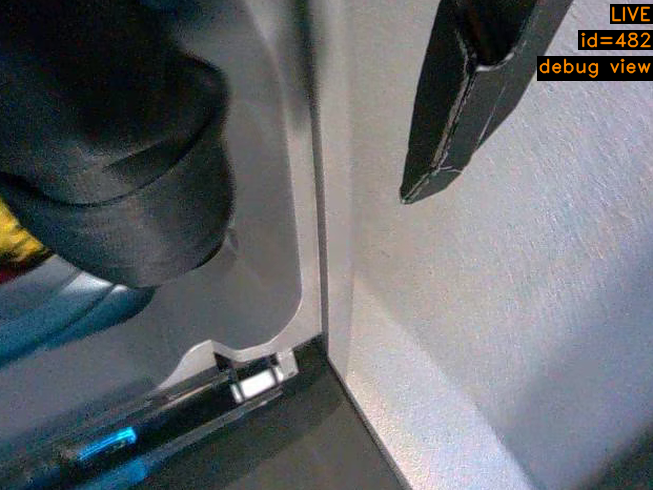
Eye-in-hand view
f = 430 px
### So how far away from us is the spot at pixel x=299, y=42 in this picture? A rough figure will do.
The spot at pixel x=299, y=42 sits about 148 millimetres away.

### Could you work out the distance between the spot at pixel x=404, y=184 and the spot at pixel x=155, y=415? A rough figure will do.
Straight line: 216 millimetres.

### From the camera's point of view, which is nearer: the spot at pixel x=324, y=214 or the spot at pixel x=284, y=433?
That's the spot at pixel x=324, y=214.

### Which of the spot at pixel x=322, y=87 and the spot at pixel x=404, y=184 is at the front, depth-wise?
The nearer one is the spot at pixel x=404, y=184.

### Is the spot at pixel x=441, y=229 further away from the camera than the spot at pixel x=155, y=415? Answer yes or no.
Yes.

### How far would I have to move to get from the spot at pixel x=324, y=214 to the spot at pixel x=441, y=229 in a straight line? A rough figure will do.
180 millimetres

